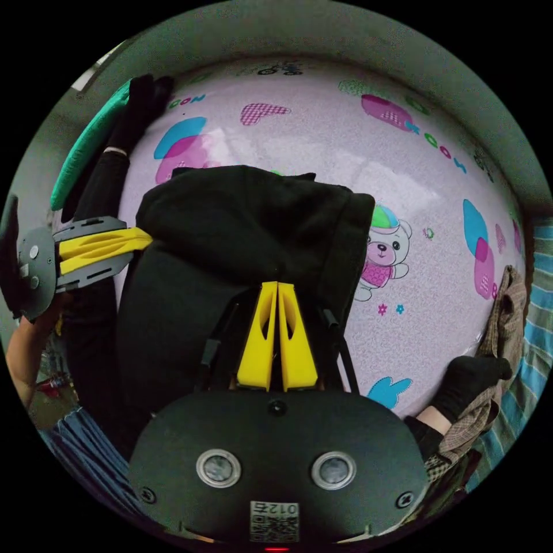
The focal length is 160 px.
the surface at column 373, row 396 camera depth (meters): 0.19
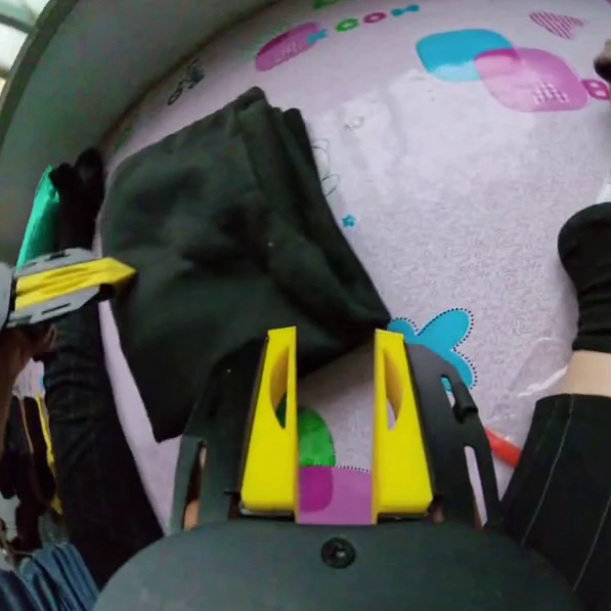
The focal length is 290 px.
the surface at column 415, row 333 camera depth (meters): 0.23
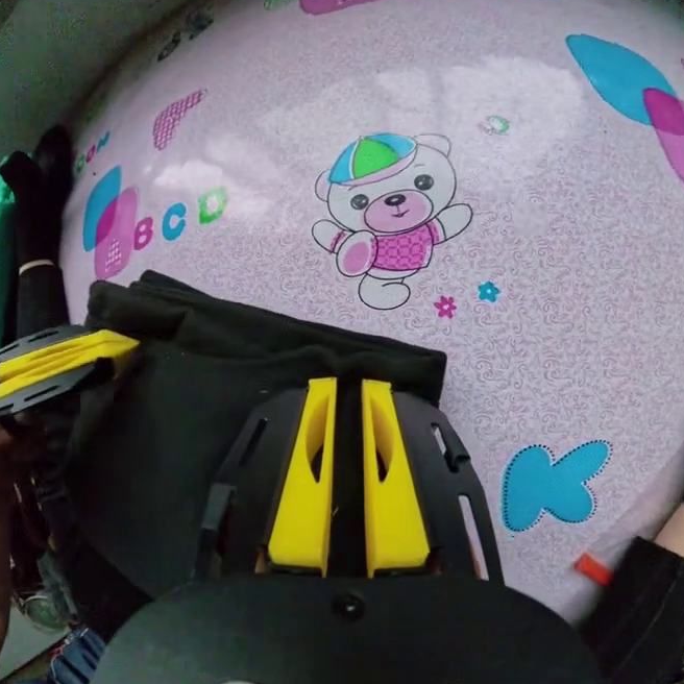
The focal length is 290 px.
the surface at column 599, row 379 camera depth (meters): 0.15
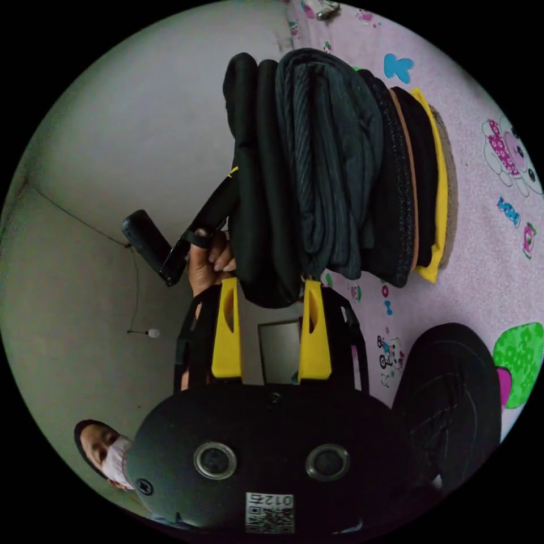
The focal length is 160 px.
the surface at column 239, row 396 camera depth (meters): 0.04
